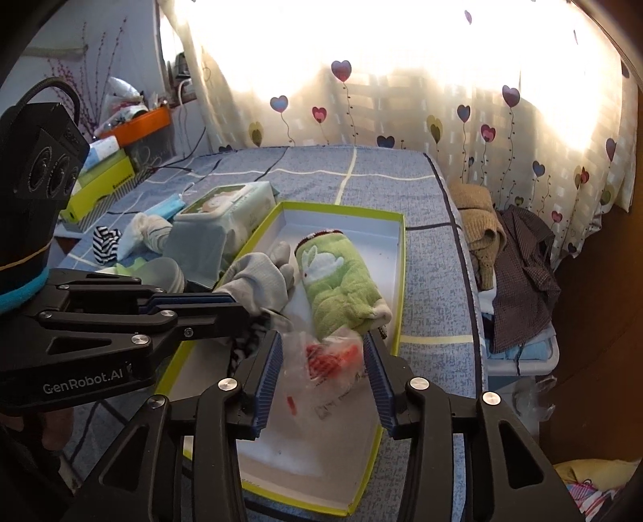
The spot at pixel (221, 104) appears at a camera distance of 0.540m.
Measured point to point, the green rabbit towel roll @ (338, 281) and the grey sock @ (257, 277) are 0.065m apart.
By my estimate, the green rabbit towel roll @ (338, 281) is 0.202m from the camera.
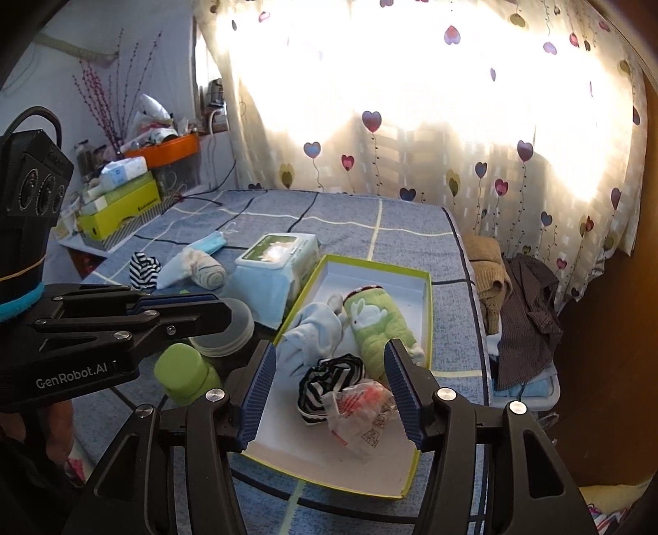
The striped sock @ (325, 377) appears at a camera distance of 0.220m.
Measured point to point, the striped sock @ (325, 377) and the bed @ (369, 222) are 0.378m apart.
By my estimate, the box @ (428, 304) is 0.294m from the camera.
